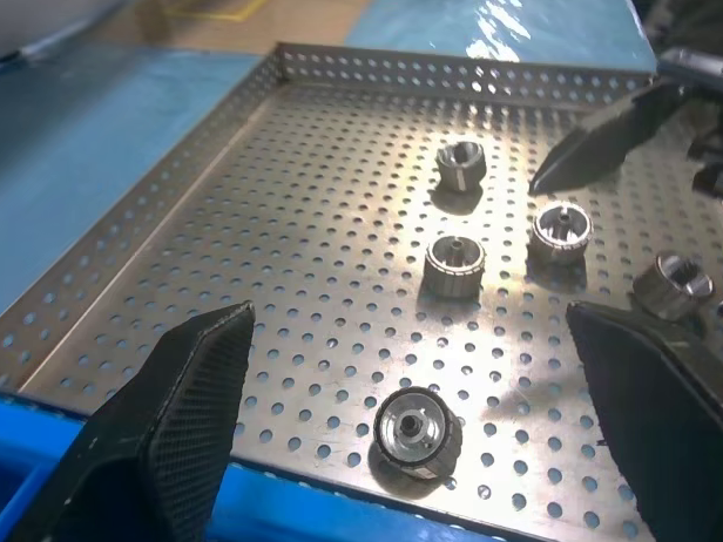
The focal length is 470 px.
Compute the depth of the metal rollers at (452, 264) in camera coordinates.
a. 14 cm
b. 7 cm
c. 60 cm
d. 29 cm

d. 29 cm

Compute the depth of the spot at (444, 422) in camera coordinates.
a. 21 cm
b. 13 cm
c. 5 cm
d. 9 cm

a. 21 cm

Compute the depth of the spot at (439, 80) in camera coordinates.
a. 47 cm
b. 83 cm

a. 47 cm

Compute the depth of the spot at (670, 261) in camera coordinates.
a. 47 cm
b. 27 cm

b. 27 cm

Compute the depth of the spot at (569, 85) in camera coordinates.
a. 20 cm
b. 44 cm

b. 44 cm

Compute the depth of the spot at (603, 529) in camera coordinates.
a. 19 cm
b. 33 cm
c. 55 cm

a. 19 cm

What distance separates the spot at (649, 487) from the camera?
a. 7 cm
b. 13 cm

a. 7 cm

